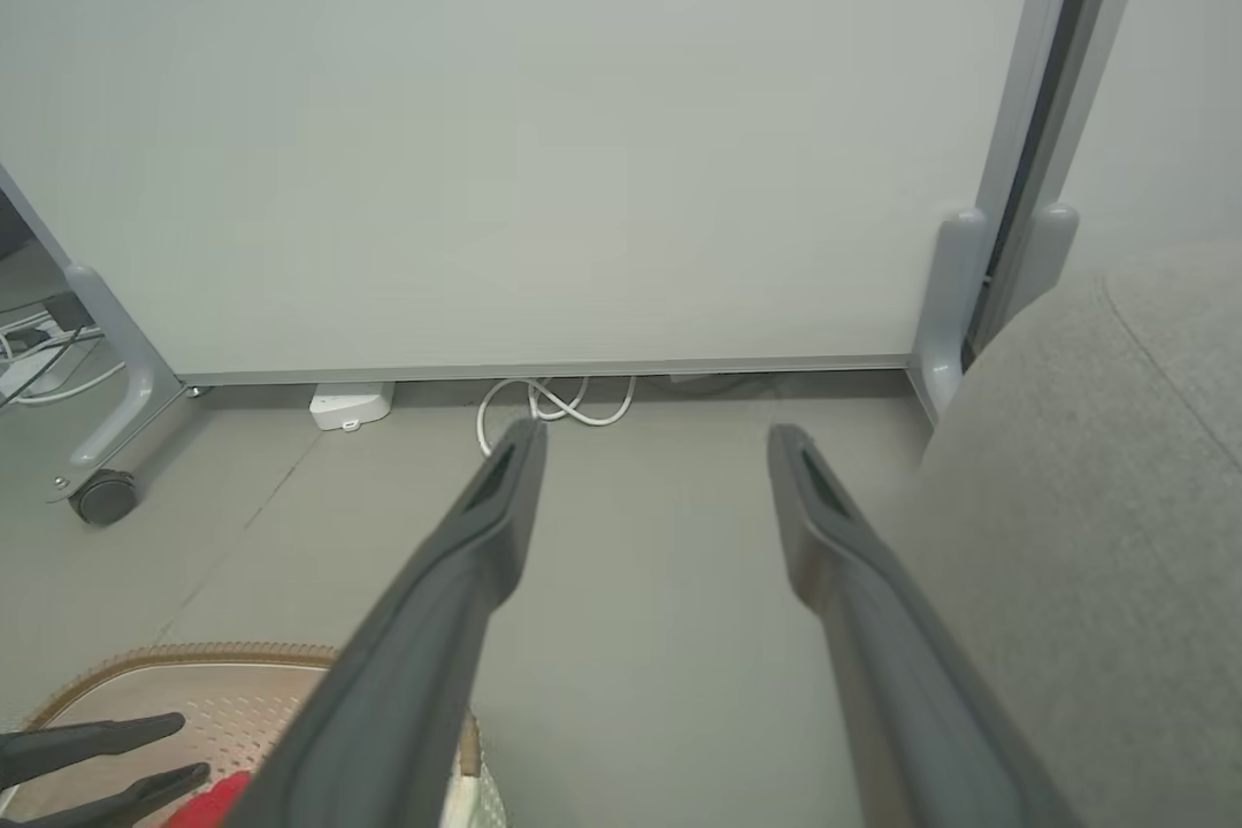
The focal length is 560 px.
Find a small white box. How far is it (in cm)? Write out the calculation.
Pixel: (353, 405)
Opposite edges: (309, 408), (391, 406)
Span in pixels = √((391 − 309)² + (408 − 406)²) = 82 px
Physical span ≈ 10.0 cm
Depth = focal length × physical span ÷ span in pixels = 560 × 10.0 ÷ 82 = 68.3 cm
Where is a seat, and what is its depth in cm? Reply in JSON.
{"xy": [1194, 519], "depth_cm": 15.7}
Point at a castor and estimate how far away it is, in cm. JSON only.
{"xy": [102, 497], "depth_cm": 62.0}
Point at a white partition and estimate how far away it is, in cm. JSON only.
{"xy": [504, 173], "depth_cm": 51.5}
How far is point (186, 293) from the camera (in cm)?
63.0
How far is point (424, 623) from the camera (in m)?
0.068
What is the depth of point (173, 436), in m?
0.745
